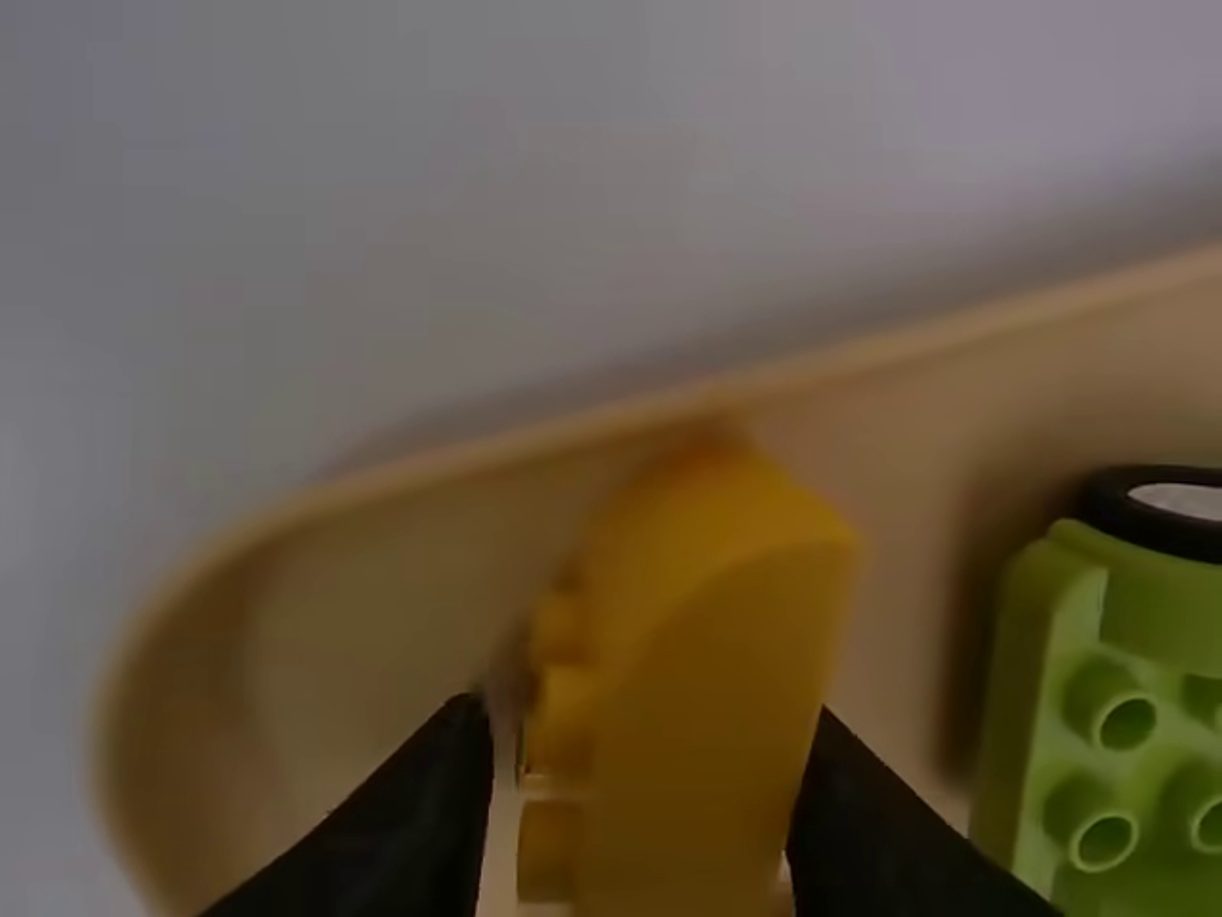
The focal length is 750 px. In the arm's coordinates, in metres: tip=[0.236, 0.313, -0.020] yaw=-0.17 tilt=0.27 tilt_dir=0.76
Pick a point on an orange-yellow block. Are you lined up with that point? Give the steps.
Orange-yellow block: at (709, 705)
Where the gripper would land: (631, 736)
Offset right in the picture ≈ 0.004 m
Offset up in the picture ≈ 0.018 m
Picture right, in the arm's axes = (cos(yaw), sin(yaw)) = (cos(-0.17), sin(-0.17)) = (0.986, -0.169)
Picture up, in the arm's axes = (-sin(yaw), cos(yaw)) = (0.169, 0.986)
Move = offset right * picture right + offset up * picture up = 0.004 * (0.986, -0.169) + 0.018 * (0.169, 0.986) = (0.007, 0.017) m
Target = tip + move = (0.236, 0.313) + (0.007, 0.017) = (0.243, 0.330) m
Length of the move = sqrt(0.007^2 + 0.017^2) = 0.018 m
Lined up (within 0.02 m)? 0.018 < 0.02, so yes
